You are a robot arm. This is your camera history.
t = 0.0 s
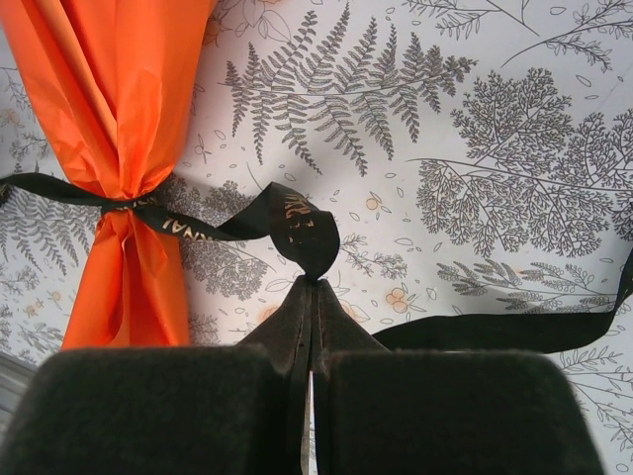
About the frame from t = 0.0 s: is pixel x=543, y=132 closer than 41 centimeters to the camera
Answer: yes
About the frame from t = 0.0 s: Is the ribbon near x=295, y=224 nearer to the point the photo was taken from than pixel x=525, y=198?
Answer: yes
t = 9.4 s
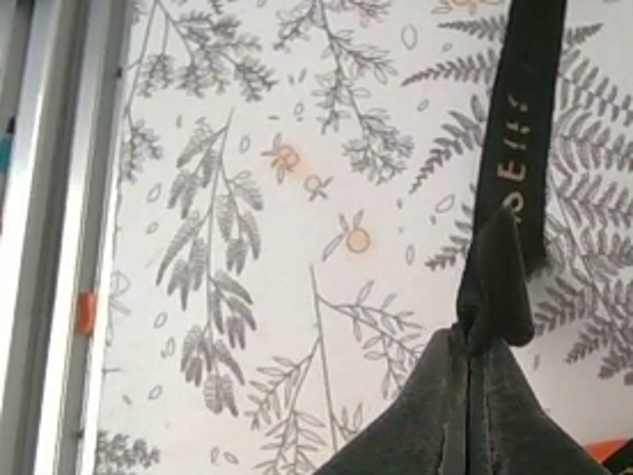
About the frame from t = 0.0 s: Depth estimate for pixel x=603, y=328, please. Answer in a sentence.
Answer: Pixel x=603, y=328 sits about 22.6 centimeters away.
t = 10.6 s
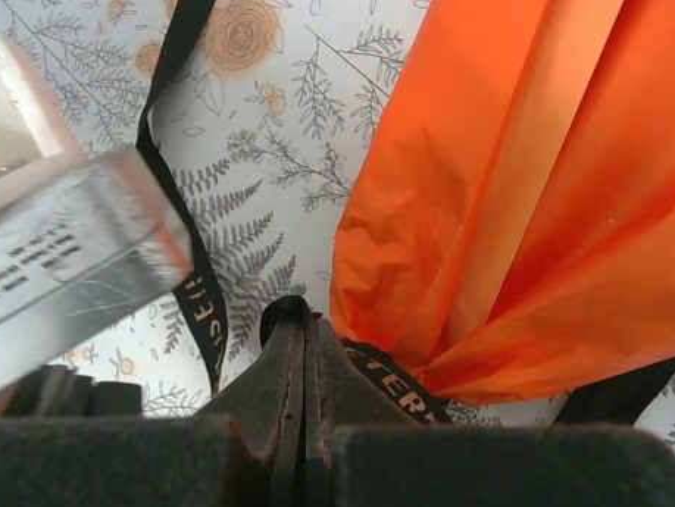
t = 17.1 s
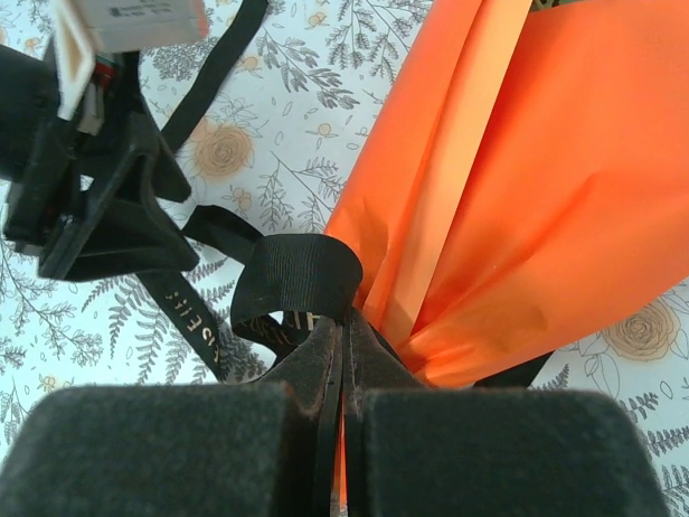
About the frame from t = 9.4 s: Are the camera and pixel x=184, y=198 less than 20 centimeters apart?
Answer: no
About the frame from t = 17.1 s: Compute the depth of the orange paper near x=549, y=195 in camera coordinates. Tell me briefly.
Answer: Roughly 22.2 centimeters from the viewpoint.
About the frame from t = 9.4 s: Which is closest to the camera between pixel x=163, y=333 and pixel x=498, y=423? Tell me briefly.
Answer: Closer: pixel x=498, y=423
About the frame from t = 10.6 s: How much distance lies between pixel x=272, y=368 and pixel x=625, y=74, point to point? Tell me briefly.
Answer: Roughly 16.5 centimeters in a straight line.
